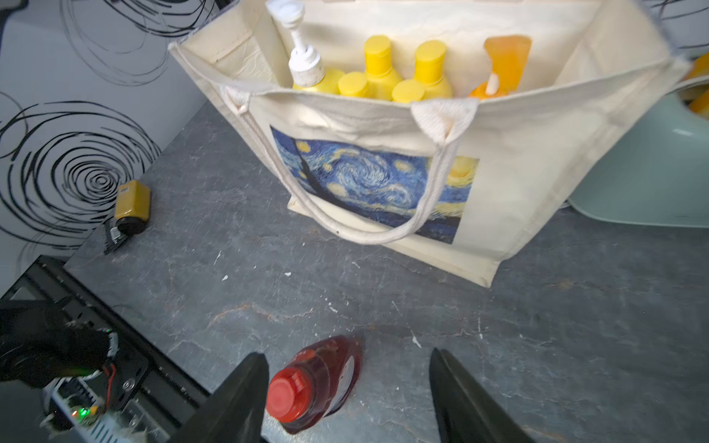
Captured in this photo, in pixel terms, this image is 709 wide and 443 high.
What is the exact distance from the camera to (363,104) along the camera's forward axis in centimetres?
16.5

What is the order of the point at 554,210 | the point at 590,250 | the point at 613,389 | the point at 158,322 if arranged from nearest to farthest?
the point at 554,210
the point at 613,389
the point at 590,250
the point at 158,322

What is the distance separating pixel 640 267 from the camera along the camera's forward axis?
34.4cm

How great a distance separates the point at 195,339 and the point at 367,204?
0.343 meters

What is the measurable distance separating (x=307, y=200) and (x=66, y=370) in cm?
41.3

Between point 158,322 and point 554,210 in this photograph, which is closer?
point 554,210

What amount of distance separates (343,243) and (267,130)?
20.9 cm

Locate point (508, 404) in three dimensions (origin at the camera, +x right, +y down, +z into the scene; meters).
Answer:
(0.182, 0.202, 0.305)

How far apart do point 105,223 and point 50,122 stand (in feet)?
0.695

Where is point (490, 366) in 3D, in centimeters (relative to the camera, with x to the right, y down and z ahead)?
(17.1, 17.1, 32.3)

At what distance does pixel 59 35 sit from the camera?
46.0cm

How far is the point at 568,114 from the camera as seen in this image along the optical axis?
0.153 meters

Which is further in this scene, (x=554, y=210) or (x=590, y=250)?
(x=590, y=250)

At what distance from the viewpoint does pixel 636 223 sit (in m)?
0.351

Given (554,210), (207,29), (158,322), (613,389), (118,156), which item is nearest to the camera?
(554,210)

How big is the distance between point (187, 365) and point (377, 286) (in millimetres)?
317

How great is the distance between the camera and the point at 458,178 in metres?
0.240

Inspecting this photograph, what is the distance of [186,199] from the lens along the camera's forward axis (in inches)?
20.85

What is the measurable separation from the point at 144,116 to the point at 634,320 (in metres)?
0.996

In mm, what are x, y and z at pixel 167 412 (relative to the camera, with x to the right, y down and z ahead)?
(-274, 260, 359)

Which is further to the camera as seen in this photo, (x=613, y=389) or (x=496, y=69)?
(x=613, y=389)

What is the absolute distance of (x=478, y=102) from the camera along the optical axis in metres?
0.136

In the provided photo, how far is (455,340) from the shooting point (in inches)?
13.43
